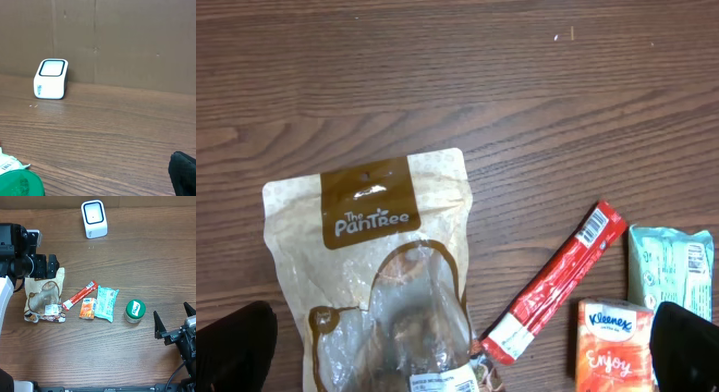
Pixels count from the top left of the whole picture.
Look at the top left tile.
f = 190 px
In the wrist camera, up or down from the end effector centerline, how far is the green-lidded jar near <16, 184>? Give it in cm. Roughly is fine. -> Down: 10 cm.
The gripper needs to line up with the green-lidded jar near <16, 184>; what side-to-side move does that take? Give it in cm. Roughly is fine. -> Left: 7 cm.
